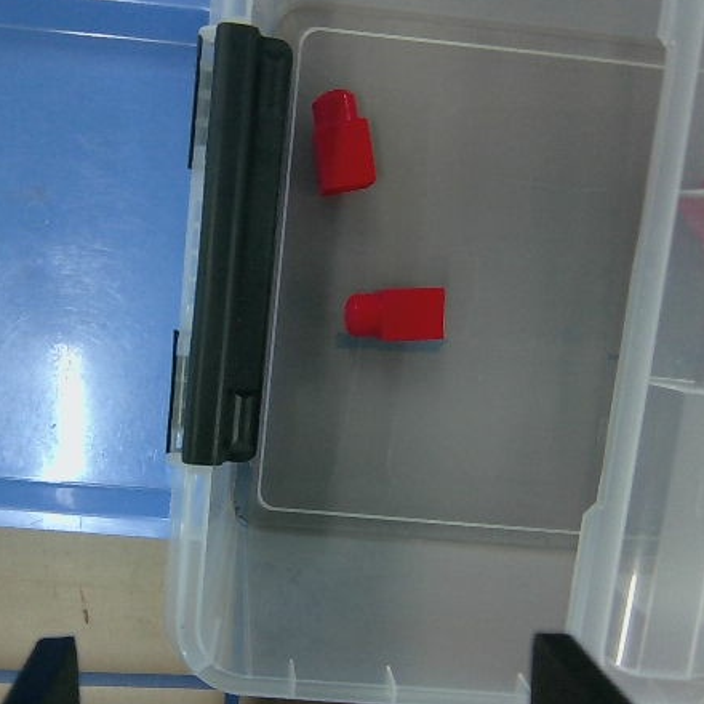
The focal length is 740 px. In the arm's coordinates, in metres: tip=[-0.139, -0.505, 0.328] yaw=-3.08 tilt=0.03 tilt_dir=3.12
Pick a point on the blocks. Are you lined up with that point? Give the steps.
Blocks: at (397, 316)
Where the gripper would land: (258, 410)
Offset right in the picture ≈ 0.082 m
Offset up in the picture ≈ 0.061 m
Picture right, in the arm's axes = (cos(yaw), sin(yaw)) = (cos(-3.08), sin(-3.08)) = (-0.998, -0.062)
Picture up, in the arm's axes = (-sin(yaw), cos(yaw)) = (0.062, -0.998)
Move = offset right × picture right + offset up × picture up = 0.082 × (-0.998, -0.062) + 0.061 × (0.062, -0.998) = (-0.078, -0.066) m
Goal = tip + move = (-0.139, -0.505) + (-0.078, -0.066) = (-0.217, -0.571) m
Distance to move = √((-0.078)² + (-0.066)²) = 0.102 m
Lined up (within 0.02 m)? 0.102 ≥ 0.02, so no
